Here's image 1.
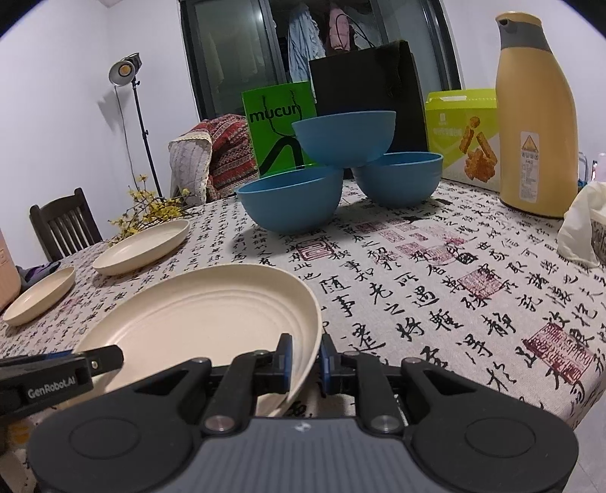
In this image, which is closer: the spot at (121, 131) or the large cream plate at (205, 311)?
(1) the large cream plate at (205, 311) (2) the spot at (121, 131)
1
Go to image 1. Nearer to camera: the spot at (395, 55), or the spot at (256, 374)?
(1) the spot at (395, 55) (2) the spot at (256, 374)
2
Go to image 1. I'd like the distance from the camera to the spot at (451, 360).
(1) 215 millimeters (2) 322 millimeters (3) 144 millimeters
3
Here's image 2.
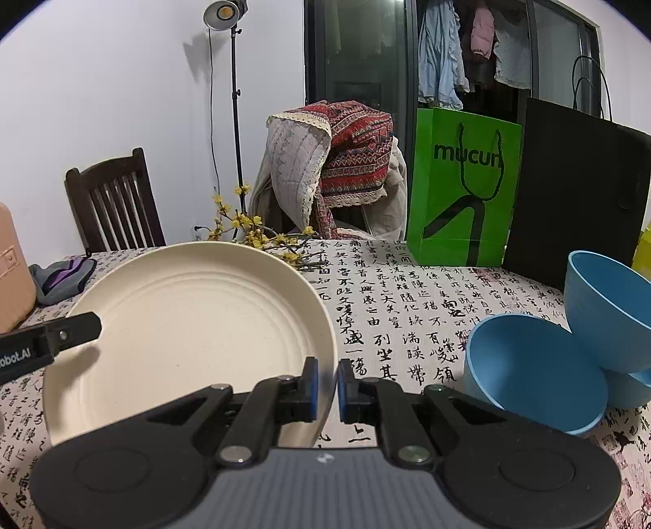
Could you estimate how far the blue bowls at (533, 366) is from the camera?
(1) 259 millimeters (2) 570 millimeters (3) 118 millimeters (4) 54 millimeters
1
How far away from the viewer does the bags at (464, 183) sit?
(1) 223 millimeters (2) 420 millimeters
2
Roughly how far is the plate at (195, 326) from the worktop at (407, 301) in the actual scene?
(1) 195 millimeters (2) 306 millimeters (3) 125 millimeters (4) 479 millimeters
2
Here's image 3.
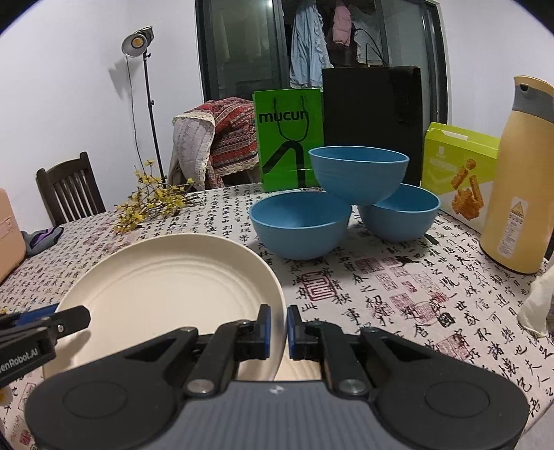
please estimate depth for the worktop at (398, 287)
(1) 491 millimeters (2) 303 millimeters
2
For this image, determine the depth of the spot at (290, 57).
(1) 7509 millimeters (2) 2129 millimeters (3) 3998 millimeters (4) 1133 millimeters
2
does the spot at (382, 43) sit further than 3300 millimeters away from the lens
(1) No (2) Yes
1
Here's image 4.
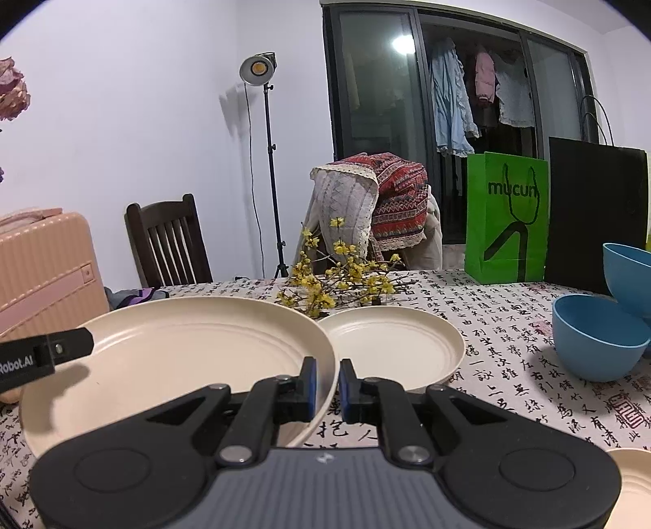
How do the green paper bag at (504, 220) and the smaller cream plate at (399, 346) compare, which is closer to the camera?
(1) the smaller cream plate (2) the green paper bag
1
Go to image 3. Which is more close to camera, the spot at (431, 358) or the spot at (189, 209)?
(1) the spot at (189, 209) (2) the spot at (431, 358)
2
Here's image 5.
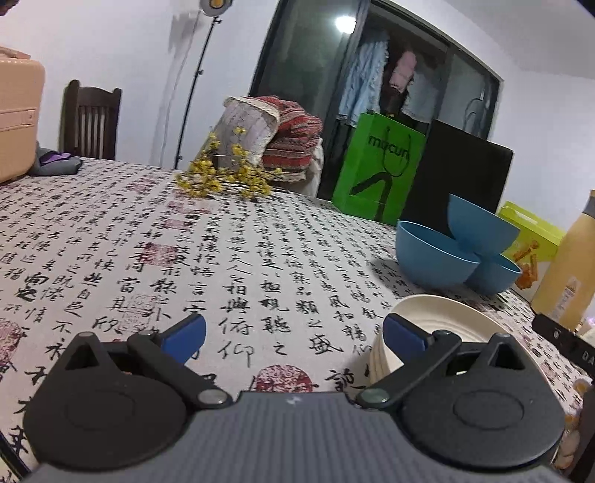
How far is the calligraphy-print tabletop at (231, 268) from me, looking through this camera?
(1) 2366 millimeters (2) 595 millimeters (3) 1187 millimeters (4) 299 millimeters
4
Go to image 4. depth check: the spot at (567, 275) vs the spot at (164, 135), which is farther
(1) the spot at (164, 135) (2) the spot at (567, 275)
1
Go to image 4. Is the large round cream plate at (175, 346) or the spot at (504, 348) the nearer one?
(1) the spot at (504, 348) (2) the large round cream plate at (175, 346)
2
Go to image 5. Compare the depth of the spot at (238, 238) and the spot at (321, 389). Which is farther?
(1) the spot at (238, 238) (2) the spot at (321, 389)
1
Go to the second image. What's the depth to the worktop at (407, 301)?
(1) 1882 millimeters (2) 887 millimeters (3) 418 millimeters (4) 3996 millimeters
3
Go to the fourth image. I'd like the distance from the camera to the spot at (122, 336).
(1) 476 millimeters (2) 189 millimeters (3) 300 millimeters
2
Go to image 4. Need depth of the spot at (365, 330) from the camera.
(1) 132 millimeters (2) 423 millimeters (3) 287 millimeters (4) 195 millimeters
2
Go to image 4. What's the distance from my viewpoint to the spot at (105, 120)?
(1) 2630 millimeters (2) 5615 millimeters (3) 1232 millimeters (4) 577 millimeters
4
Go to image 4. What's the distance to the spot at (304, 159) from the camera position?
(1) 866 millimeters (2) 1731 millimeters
2
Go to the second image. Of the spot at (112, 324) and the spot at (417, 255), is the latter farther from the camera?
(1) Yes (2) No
1
